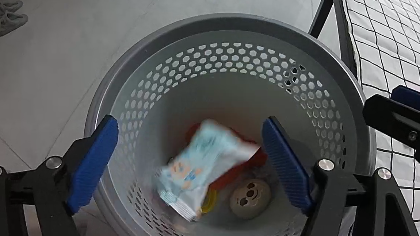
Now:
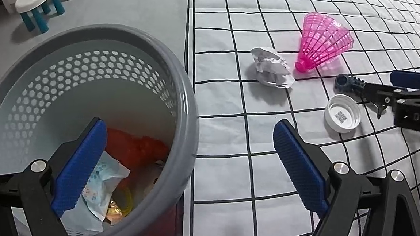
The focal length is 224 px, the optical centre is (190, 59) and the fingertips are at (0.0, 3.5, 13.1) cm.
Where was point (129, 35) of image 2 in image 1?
[303, 39]
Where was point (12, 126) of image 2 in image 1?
[132, 103]
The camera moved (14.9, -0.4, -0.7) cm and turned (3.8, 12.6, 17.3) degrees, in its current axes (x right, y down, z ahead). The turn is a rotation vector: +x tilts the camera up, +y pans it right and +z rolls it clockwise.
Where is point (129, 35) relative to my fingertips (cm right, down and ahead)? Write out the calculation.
Match in image 1: (303, 39)
Lens distortion: too large to triangulate
Depth ≈ 25.2 cm
Right of the camera ≈ -7.0 cm
Down from the camera ≈ -2.8 cm
From the fingertips = (right, down, depth) - fingertips = (-7.0, -2.8, 25.2) - (0.0, 3.5, 13.1) = (-7.0, -6.3, 12.1) cm
If I closed now, would that point be between the fingertips? no
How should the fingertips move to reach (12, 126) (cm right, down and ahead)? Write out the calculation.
Match in image 1: (132, 103)
Lens distortion: too large to triangulate
Depth ≈ 22.3 cm
Right of the camera ≈ -24.2 cm
Down from the camera ≈ 9.1 cm
From the fingertips = (right, down, depth) - fingertips = (-24.2, 9.1, 22.3) - (0.0, 3.5, 13.1) = (-24.2, 5.6, 9.2) cm
If I closed now, would that point be between the fingertips? no
